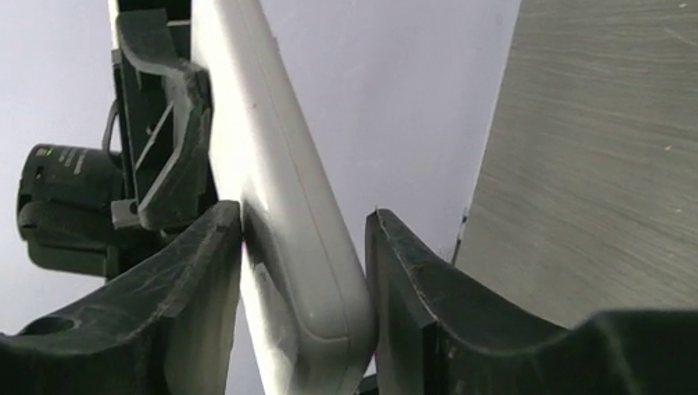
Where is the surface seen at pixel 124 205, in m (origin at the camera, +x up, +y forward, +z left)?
(-0.003, 0.235, 0.090)

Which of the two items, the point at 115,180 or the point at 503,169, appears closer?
the point at 115,180

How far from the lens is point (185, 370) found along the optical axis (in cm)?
8.6

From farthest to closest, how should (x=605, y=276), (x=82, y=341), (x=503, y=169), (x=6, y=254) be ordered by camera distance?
(x=6, y=254) > (x=503, y=169) > (x=605, y=276) > (x=82, y=341)

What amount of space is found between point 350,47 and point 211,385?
63.6 cm

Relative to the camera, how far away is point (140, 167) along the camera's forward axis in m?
0.229

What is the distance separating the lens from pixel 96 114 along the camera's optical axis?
66.7cm

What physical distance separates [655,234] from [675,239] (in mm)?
17

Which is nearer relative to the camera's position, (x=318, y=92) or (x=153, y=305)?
(x=153, y=305)

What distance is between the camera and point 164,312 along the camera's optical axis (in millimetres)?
81

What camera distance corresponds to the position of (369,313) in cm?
11.7

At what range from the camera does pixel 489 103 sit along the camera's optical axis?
2.322 ft

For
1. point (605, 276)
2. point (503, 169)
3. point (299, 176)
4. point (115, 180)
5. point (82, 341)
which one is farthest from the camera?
point (503, 169)

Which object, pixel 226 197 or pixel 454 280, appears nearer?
pixel 454 280

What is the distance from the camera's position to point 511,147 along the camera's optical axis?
0.625 meters

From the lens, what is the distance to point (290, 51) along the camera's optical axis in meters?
0.695

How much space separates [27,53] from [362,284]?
0.653 meters

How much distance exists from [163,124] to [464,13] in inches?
23.14

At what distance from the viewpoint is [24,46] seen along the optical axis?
2.073 feet

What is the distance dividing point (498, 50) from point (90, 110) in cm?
49.3

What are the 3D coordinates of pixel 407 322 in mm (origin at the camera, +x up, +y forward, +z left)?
(-18, 87, -8)

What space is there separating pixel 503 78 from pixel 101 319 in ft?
2.114

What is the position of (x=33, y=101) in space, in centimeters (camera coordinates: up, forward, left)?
(10.8, 64.9, 35.7)
